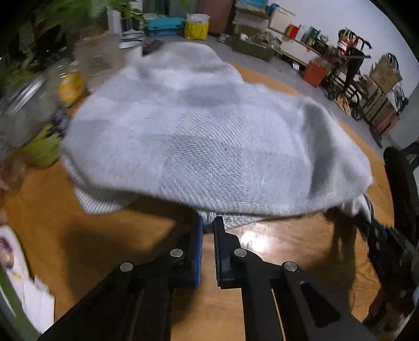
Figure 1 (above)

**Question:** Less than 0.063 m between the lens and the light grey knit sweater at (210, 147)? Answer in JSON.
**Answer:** {"result": false}

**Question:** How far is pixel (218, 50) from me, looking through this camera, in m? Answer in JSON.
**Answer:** {"result_m": 1.194}

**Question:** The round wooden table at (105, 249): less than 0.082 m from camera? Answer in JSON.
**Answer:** {"result": false}

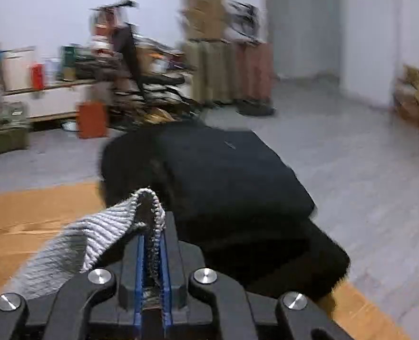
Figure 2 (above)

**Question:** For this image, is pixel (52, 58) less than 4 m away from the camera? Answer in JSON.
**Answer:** {"result": true}

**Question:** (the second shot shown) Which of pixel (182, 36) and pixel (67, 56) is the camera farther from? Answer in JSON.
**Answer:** {"result": "pixel (182, 36)"}

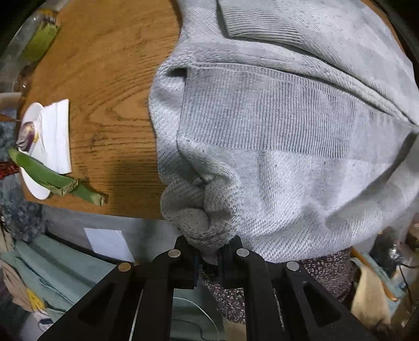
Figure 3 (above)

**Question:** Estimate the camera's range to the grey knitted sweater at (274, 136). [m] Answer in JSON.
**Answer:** {"result_m": 0.124}

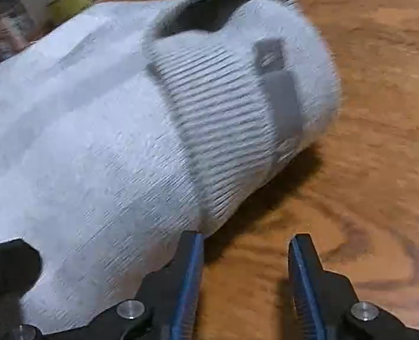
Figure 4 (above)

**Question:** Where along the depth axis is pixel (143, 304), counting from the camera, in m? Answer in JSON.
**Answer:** {"result_m": 0.083}

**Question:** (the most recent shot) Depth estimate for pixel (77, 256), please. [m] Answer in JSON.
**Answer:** {"result_m": 0.116}

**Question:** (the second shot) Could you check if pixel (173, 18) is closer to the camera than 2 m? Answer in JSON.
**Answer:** {"result": false}

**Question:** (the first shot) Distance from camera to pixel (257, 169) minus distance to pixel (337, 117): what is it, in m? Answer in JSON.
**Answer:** {"result_m": -0.968}

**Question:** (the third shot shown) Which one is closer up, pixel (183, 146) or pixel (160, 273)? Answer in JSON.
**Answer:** {"result": "pixel (160, 273)"}

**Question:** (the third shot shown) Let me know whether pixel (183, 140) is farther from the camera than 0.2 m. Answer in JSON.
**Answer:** {"result": false}

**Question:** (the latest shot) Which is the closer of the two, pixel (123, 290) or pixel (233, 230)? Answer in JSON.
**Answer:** {"result": "pixel (123, 290)"}

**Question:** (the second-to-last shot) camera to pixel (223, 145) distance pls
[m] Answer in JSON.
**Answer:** {"result_m": 0.127}

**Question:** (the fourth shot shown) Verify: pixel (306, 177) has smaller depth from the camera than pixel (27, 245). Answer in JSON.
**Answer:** {"result": false}

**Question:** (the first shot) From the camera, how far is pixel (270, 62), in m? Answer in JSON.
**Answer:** {"result_m": 1.293}

